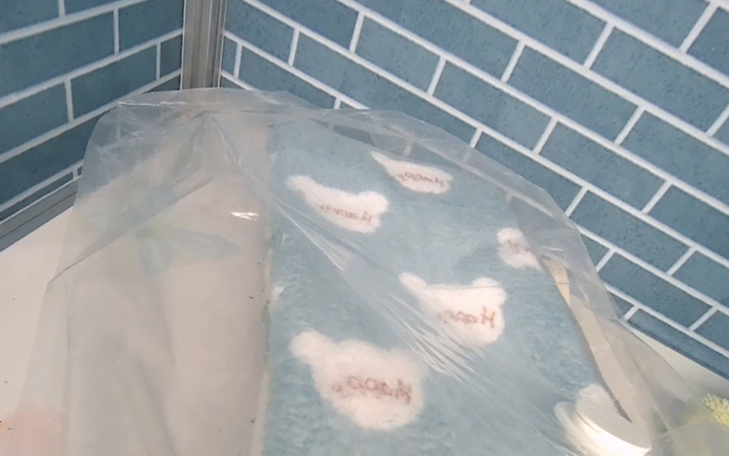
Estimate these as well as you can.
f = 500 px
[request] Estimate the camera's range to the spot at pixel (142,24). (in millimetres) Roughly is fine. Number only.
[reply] 516
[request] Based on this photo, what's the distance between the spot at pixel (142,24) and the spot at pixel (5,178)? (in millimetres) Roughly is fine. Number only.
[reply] 186
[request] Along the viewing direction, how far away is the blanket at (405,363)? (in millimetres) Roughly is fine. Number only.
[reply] 265
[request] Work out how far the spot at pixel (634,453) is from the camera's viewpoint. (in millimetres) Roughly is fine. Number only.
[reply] 262
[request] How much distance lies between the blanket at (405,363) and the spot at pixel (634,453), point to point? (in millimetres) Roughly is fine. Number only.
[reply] 137
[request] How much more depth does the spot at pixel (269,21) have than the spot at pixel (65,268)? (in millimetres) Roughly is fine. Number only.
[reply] 219
